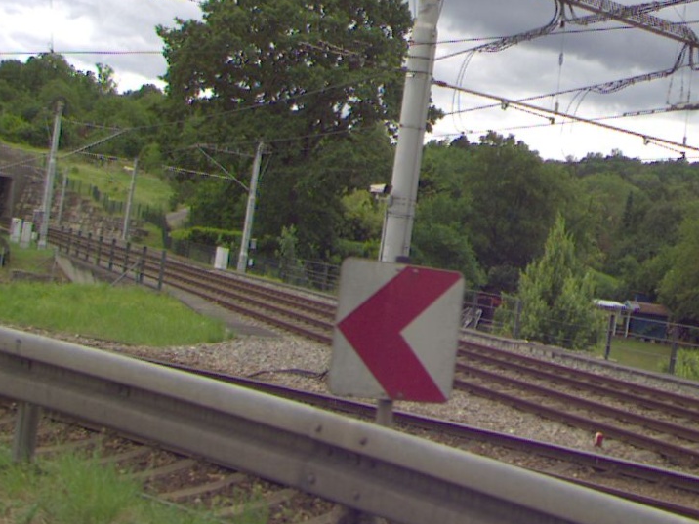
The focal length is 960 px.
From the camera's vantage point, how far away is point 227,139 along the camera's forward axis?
58.0 meters

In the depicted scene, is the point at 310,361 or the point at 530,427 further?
the point at 310,361

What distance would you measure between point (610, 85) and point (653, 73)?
1.32 meters

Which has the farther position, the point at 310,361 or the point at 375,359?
the point at 310,361

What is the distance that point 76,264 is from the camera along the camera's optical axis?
38.8 metres

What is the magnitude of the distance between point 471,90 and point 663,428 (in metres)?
6.00

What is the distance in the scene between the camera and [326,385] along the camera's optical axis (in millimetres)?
14878

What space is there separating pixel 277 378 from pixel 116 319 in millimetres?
5898

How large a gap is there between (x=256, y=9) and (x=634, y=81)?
4785 centimetres

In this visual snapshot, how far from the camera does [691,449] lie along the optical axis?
1128 centimetres

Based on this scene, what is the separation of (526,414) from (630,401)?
3.78 meters

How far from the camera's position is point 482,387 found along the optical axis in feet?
51.1

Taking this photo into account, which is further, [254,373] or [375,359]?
[254,373]

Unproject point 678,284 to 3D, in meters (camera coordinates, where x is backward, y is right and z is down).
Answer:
(-71.12, 25.13, 1.71)

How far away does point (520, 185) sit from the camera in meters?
67.8

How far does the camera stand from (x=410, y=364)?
3643mm

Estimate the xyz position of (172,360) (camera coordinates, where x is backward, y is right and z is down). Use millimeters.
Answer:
(-16203, -2789, 1521)

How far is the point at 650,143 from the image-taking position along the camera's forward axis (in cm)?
1727

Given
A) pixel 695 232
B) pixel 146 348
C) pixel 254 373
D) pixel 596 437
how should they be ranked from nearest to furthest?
pixel 596 437
pixel 254 373
pixel 146 348
pixel 695 232

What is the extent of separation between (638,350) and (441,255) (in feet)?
52.1

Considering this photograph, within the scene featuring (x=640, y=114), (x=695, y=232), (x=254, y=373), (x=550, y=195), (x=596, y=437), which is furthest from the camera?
(x=550, y=195)

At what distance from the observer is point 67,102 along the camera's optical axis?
46.6 m

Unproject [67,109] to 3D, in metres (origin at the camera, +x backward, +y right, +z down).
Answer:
(-46.63, -12.67, -6.76)
